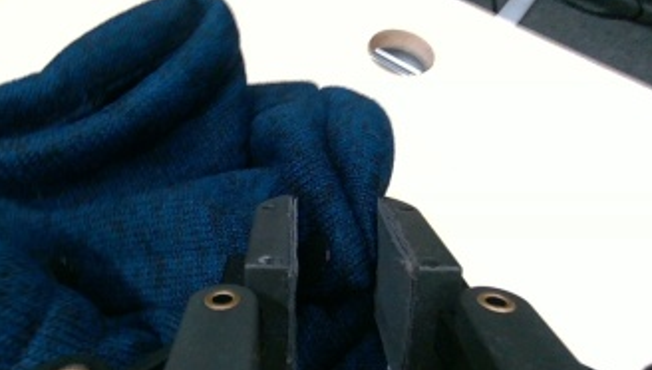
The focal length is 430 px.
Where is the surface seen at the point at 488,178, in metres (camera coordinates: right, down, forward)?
(0.098, -0.004, 0.274)

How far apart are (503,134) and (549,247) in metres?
0.080

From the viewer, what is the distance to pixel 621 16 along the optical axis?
5.302 feet

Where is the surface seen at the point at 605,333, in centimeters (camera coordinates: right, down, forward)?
(14.2, 7.6, 23.0)

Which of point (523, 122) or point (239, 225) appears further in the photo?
point (523, 122)

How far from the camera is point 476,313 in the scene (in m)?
0.067

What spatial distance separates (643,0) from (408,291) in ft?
6.783

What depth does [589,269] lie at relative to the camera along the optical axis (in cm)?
24.8

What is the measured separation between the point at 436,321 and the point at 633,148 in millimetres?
293

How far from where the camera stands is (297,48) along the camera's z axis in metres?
0.314

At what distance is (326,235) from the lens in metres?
0.098

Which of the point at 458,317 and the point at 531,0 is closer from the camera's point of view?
the point at 458,317

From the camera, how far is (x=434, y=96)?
30.5 cm

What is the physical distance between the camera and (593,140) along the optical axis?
0.982 ft

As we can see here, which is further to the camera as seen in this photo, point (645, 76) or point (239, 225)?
point (645, 76)

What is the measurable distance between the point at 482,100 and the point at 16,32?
1.087 ft

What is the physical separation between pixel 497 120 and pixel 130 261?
25.8cm

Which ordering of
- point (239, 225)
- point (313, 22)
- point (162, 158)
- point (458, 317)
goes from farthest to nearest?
point (313, 22)
point (162, 158)
point (239, 225)
point (458, 317)

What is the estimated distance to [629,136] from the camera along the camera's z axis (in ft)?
1.000

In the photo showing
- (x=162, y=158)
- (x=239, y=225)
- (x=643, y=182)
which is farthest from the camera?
(x=643, y=182)

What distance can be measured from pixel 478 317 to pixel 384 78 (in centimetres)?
26.1

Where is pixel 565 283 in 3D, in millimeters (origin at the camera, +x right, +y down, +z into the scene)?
(129, 53, 242)

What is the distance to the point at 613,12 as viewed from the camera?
5.319ft
